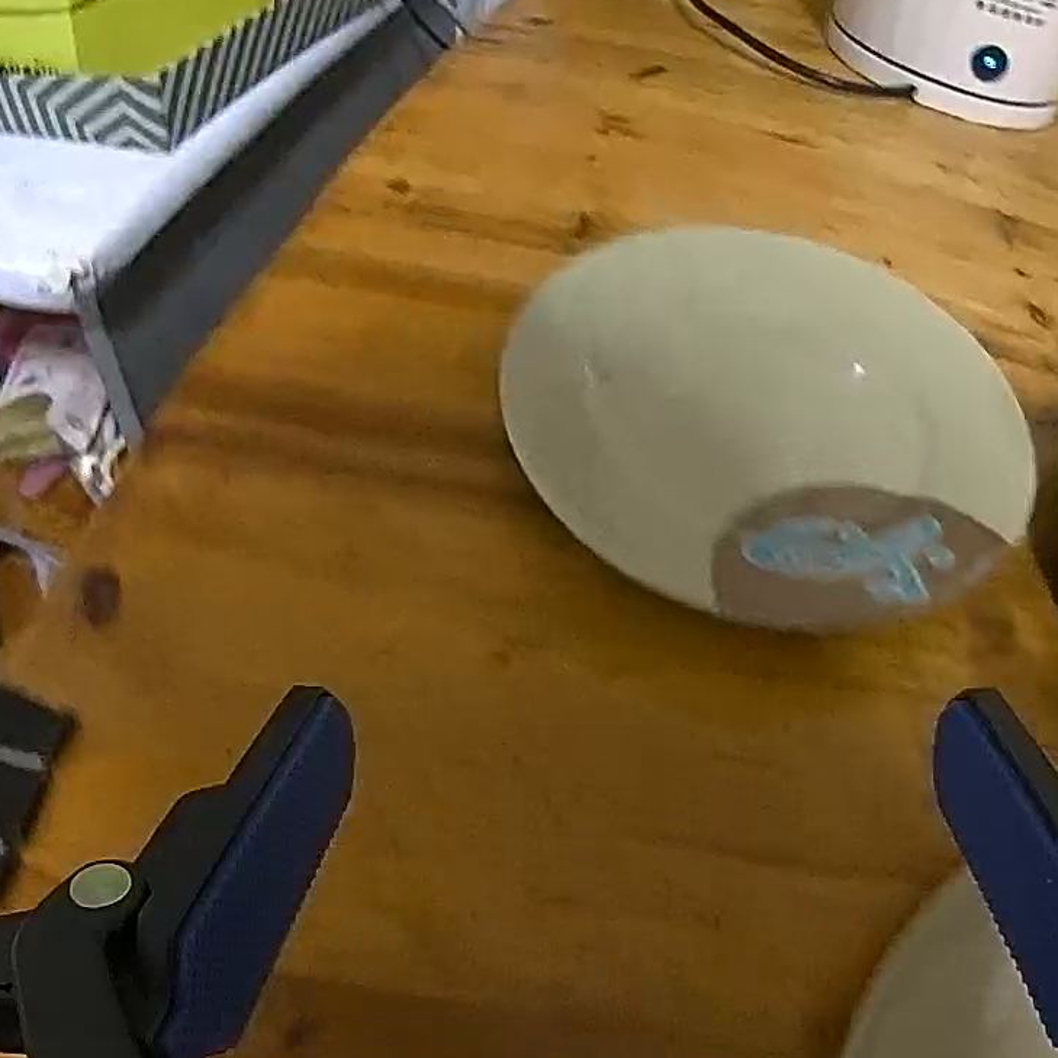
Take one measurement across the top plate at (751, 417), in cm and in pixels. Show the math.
True size ≈ 14.8 cm
Edges: (506, 342), (1028, 516)
Size in pixels = √((1028 - 506)² + (516 - 342)²) = 550 px
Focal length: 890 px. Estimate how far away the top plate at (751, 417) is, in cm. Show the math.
Distance = focal length × true size / size in pixels = 890 × 14.8 / 550 = 23.9 cm
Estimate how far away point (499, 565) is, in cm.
21.6
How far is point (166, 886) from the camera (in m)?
0.07
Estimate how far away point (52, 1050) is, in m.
0.05
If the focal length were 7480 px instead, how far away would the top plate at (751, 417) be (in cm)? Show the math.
Distance = focal length × true size / size in pixels = 7480 × 14.8 / 550 = 201.3 cm
